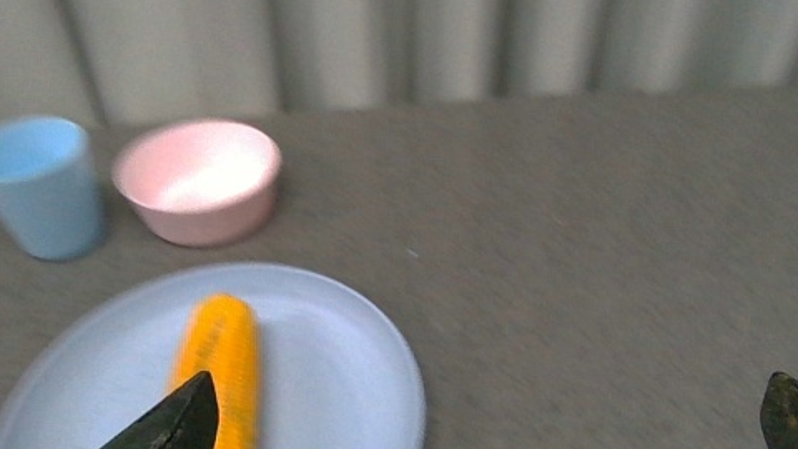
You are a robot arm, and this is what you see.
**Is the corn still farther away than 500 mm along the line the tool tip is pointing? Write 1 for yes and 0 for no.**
0

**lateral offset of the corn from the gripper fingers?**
119 mm left

